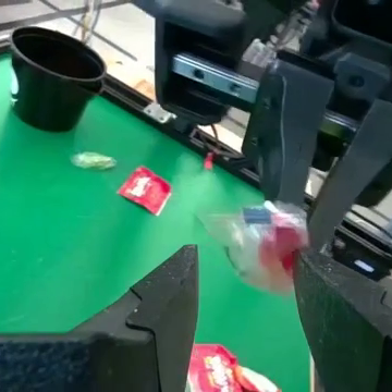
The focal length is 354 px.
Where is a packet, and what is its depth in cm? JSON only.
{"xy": [266, 242], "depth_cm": 11.9}
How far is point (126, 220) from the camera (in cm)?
53.4
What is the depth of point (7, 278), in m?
0.391
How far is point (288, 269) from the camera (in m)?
0.120
